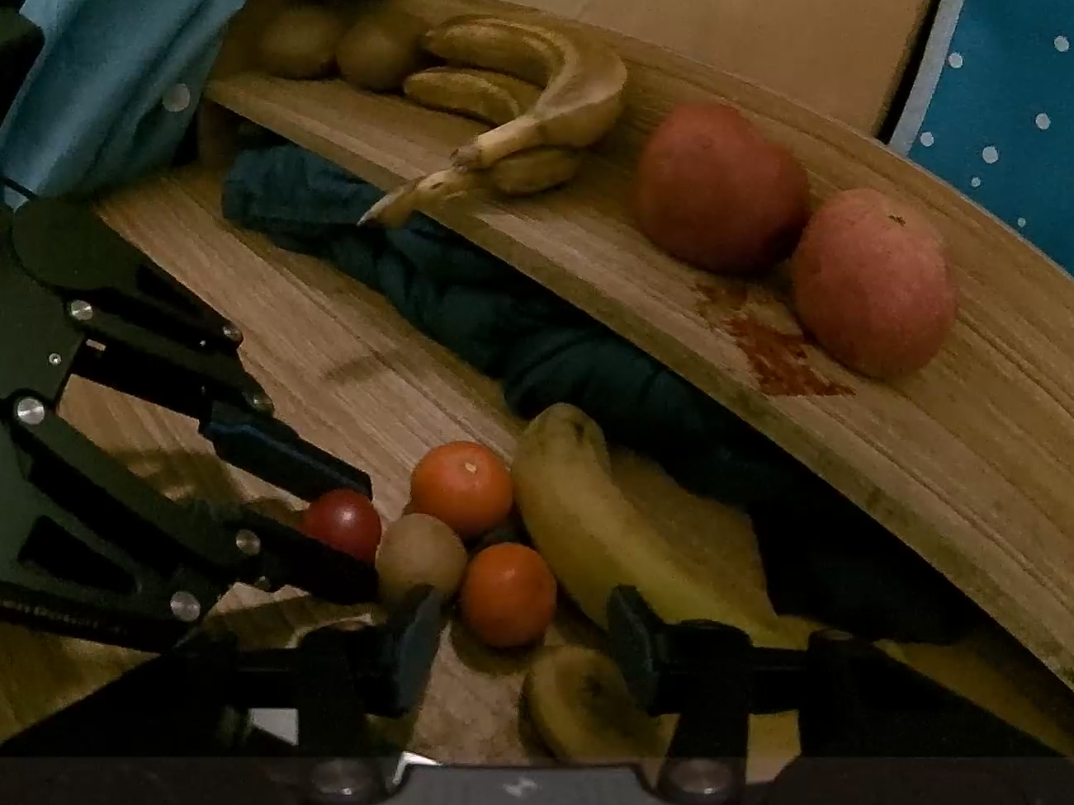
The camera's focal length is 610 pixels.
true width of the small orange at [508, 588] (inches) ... 1.1
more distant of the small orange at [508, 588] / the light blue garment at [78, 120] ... light blue garment
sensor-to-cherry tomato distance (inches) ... 6.8
